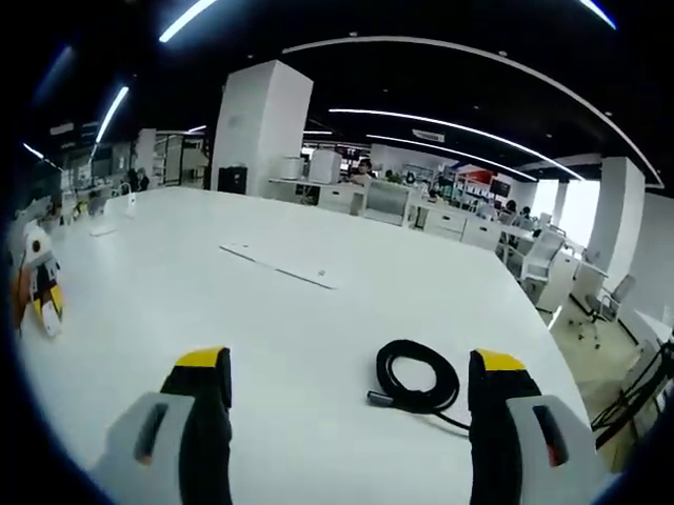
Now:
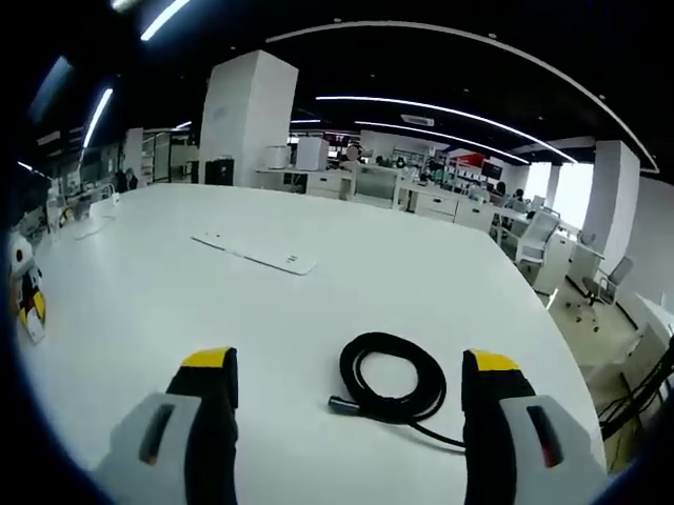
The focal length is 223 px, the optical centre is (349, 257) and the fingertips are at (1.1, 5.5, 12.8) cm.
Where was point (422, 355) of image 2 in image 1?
[441, 359]
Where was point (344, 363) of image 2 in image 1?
[379, 364]
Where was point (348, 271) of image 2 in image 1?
[372, 286]
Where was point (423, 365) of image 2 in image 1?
[441, 368]
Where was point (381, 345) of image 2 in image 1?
[407, 351]
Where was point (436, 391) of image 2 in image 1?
[451, 389]
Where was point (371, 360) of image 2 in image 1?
[399, 362]
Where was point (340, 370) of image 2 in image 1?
[376, 370]
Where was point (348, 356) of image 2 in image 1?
[382, 358]
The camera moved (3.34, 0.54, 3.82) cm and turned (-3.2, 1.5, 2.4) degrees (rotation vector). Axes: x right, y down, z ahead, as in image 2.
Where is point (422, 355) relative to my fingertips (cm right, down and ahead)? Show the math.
Match in image 1: (441, 359)
Lens distortion: too large to triangulate
Depth by eye ≈ 19.4 cm
Right of the camera ≈ 7.2 cm
Down from the camera ≈ 9.5 cm
Offset = (right, down, depth) - fingertips = (7.2, 9.5, 19.4) - (1.1, 5.5, 12.8) = (6.1, 4.0, 6.6) cm
If I closed now, would that point be between the fingertips? no
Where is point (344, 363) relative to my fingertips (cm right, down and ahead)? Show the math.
Match in image 1: (379, 364)
Lens distortion: too large to triangulate
Depth by eye ≈ 17.2 cm
Right of the camera ≈ -0.4 cm
Down from the camera ≈ 8.9 cm
Offset = (right, down, depth) - fingertips = (-0.4, 8.9, 17.2) - (1.1, 5.5, 12.8) = (-1.5, 3.4, 4.4) cm
If I closed now, would that point be between the fingertips? no
